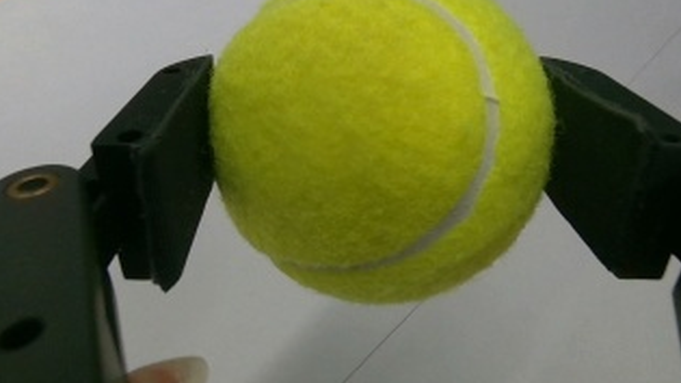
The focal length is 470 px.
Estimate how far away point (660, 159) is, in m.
0.075
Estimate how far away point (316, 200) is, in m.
0.084
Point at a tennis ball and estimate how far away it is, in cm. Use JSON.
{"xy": [383, 113], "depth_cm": 7.9}
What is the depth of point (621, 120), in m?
0.082
